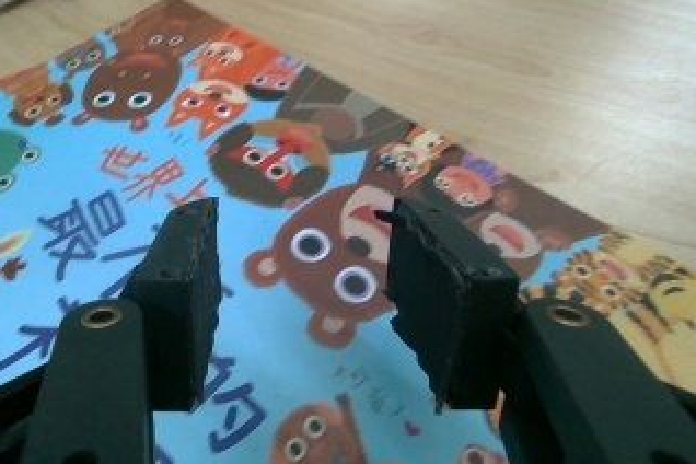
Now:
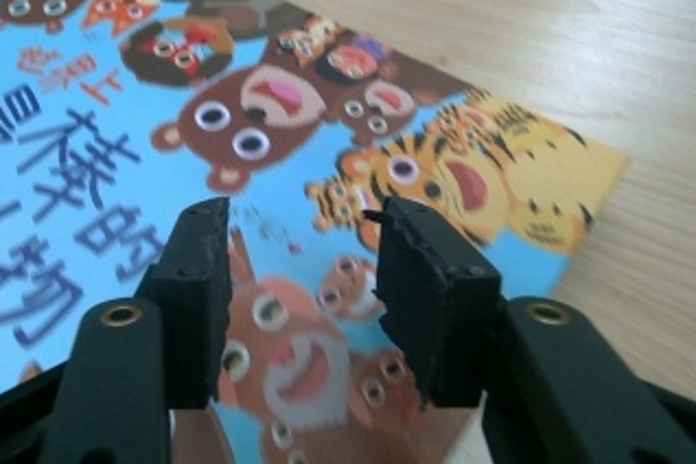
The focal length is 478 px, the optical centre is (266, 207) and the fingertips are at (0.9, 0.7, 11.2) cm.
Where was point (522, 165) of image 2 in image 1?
[680, 336]
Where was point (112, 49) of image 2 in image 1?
[199, 153]
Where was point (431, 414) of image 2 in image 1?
out of view
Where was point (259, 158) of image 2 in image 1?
[364, 304]
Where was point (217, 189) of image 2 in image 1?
[319, 340]
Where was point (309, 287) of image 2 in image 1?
out of view
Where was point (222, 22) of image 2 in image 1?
[316, 129]
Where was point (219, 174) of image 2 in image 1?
[322, 320]
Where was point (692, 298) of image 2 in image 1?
out of view
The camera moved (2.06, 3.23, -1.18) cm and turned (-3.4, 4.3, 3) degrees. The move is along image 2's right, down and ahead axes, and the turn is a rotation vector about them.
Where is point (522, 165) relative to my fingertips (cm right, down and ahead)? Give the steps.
Same point in image 1: (680, 336)
Lens distortion: small
Without the rotation = (680, 336) rotated by (3.4, -4.3, -3) degrees = (621, 280)
Disparity in y = 280 - 165 = 115 px
Pixels from centre = 280 - 207 = 73 px
Depth = (focal length * move down - pixels from centre * move ahead) / disparity = (478 * 3.23 - 73 * (-1.18)) / 115 = (1543.94 - (-86.14)) / 115 = 1630.08 / 115 = 14.2 cm
Right of the camera = (x - centre x) * depth / focal length = (522 - 266) * 14.2 / 478 = 7.6 cm
Down from the camera = (y - centre y) * depth / focal length = (165 - 207) * 14.2 / 478 = -1.2 cm
Offset = (right, down, depth) - fingertips = (7.6, -1.2, 14.2) - (0.9, 0.7, 11.2) = (6.7, -1.9, 3.0) cm
Would the fingertips close on that exact spot? no
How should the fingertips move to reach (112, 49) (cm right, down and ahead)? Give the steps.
Same point in image 1: (199, 153)
Lens distortion: small
Without the rotation = (199, 153) rotated by (3.4, -4.3, -3) degrees = (158, 128)
Disparity in y = 128 - 49 = 79 px
Pixels from centre = 128 - 207 = -79 px
Depth = (focal length * move down - pixels from centre * move ahead) / disparity = (478 * 3.23 - (-79) * (-1.18)) / 79 = (1543.94 - 93.22) / 79 = 1450.72 / 79 = 18.4 cm
Right of the camera = (x - centre x) * depth / focal length = (112 - 266) * 18.4 / 478 = -5.9 cm
Down from the camera = (y - centre y) * depth / focal length = (49 - 207) * 18.4 / 478 = -6.1 cm
Offset = (right, down, depth) - fingertips = (-5.9, -6.1, 18.4) - (0.9, 0.7, 11.2) = (-6.8, -6.8, 7.2) cm
Would the fingertips close on that exact spot? no
